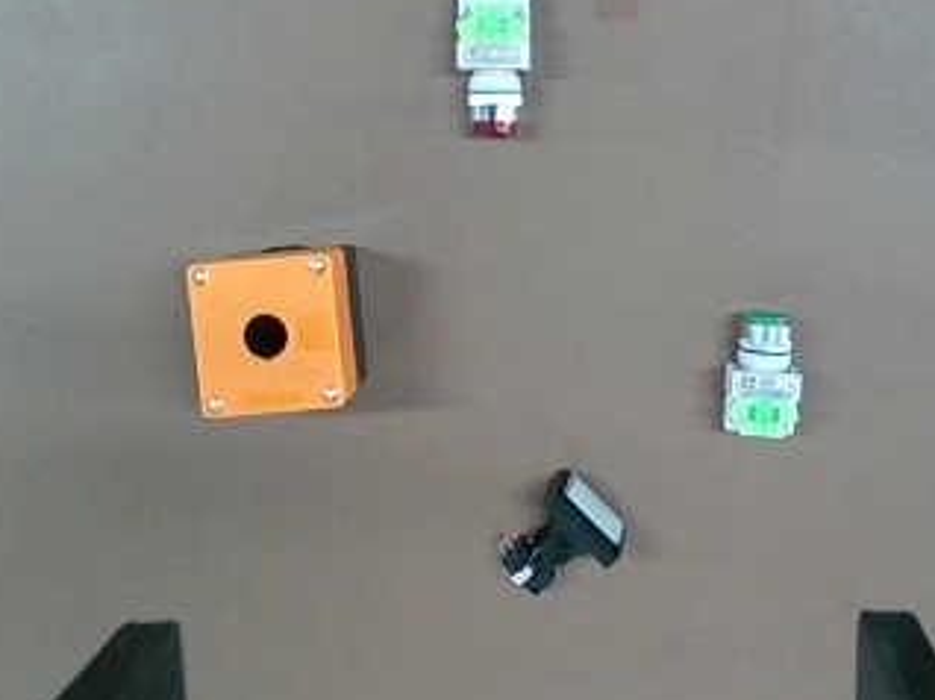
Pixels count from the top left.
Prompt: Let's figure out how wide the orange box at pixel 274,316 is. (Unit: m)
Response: 0.080 meters

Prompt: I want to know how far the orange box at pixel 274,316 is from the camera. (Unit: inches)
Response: 22.2 inches

